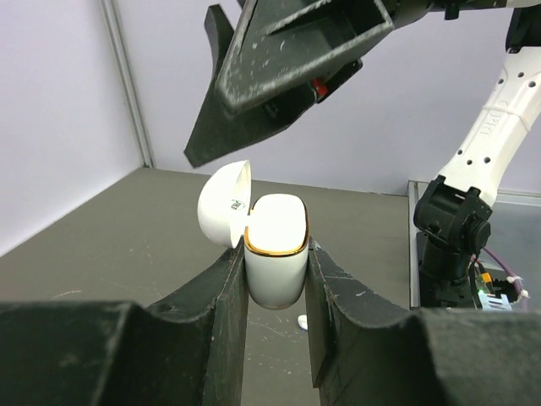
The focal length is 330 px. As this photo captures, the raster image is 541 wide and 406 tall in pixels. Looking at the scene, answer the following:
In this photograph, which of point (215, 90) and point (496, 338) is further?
point (215, 90)

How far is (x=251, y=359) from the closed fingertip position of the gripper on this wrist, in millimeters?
306

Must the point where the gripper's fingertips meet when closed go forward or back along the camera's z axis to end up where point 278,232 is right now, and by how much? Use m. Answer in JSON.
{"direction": "back", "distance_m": 0.033}

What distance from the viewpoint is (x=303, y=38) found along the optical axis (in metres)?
0.143

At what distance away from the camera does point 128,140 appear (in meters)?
0.916

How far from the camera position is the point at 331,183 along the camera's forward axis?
83.0 centimetres

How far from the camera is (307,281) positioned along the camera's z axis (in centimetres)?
12.2

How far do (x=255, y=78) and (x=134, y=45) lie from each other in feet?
2.773

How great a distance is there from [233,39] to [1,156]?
690 millimetres

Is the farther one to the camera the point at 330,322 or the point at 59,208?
the point at 59,208

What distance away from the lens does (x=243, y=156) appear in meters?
0.869

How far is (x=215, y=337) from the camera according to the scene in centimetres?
6.7

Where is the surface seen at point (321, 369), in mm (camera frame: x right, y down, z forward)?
(11, 40, 80)

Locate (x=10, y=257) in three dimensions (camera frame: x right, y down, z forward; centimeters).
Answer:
(-48.5, 9.9, 59.9)

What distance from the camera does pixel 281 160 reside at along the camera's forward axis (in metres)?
0.840

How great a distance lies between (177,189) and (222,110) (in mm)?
620

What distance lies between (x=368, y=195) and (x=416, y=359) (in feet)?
2.382

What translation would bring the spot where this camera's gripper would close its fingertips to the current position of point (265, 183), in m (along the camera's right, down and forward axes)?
(-0.025, -0.067, 0.663)

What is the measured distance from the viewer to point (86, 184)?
0.801 m

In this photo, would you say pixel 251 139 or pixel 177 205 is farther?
pixel 177 205

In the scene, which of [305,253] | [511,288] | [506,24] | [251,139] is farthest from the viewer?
[506,24]

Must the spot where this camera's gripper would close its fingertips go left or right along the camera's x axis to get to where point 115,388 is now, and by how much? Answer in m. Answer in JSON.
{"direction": "left", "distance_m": 0.018}

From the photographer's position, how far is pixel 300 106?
223 mm

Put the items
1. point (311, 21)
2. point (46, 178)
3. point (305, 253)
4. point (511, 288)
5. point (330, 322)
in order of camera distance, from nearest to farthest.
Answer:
point (330, 322)
point (305, 253)
point (311, 21)
point (511, 288)
point (46, 178)

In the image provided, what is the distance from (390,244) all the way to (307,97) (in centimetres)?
43.7

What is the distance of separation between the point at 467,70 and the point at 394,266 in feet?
1.353

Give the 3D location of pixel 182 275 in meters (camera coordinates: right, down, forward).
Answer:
(-0.152, 0.117, 0.539)
